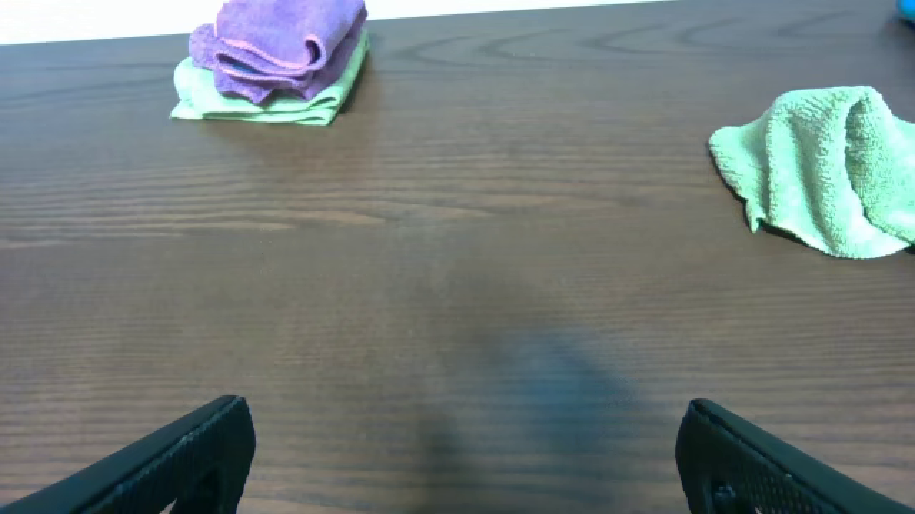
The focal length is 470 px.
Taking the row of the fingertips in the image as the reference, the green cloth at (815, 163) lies above it.
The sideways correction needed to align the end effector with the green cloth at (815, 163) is 21 cm right.
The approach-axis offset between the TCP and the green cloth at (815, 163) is 20 cm.
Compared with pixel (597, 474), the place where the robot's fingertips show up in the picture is higher.
